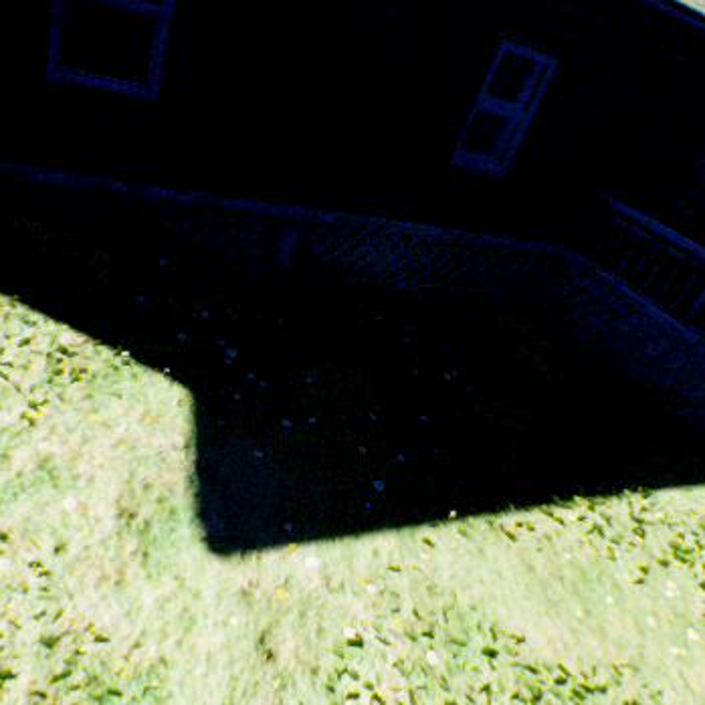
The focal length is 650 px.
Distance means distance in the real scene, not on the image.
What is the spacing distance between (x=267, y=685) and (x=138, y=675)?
2.47 feet

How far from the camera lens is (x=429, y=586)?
4.84 meters

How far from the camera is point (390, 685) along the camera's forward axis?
13.5 feet

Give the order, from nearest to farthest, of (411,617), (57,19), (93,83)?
(411,617) < (57,19) < (93,83)

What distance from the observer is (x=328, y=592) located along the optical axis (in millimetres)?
4482

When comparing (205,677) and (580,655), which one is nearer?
(205,677)

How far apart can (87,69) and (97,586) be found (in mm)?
9483

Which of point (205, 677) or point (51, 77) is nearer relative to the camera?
point (205, 677)

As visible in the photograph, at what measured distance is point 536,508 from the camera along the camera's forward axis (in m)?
6.15

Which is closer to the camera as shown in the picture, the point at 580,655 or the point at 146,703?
the point at 146,703

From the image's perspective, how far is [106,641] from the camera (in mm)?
3613

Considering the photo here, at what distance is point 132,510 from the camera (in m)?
4.37

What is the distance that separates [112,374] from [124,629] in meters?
2.20

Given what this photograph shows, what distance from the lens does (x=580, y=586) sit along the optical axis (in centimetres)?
552

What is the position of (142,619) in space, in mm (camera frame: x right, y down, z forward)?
(-1267, 1602, 3814)

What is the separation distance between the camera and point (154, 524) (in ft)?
14.3

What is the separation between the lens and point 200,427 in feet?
17.2

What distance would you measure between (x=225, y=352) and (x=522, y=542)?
3.13 m

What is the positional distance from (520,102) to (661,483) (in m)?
7.16

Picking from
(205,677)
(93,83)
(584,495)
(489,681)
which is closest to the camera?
(205,677)

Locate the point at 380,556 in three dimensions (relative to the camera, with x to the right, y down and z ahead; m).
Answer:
(0.20, 1.56, 4.93)

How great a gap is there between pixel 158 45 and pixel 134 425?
379cm

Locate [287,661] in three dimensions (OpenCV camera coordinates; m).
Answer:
(-0.41, 1.91, 3.96)
